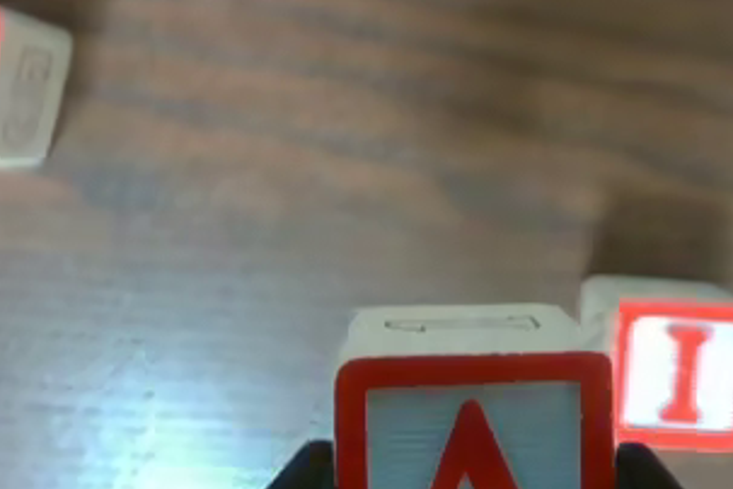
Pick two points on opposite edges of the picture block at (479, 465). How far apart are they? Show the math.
True size ≈ 2.8 cm
Edges: (336, 470), (612, 462)
Size in pixels = √((612 − 336)² + (470 − 462)²) = 276 px
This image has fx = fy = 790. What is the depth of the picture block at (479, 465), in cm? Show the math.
Depth = focal length × true size ÷ size in pixels = 790 × 2.8 ÷ 276 = 8.0 cm
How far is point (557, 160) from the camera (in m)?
0.181
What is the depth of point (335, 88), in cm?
17.6
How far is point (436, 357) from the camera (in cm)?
8.0
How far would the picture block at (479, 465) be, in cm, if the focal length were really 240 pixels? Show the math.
Depth = focal length × true size ÷ size in pixels = 240 × 2.8 ÷ 276 = 2.4 cm
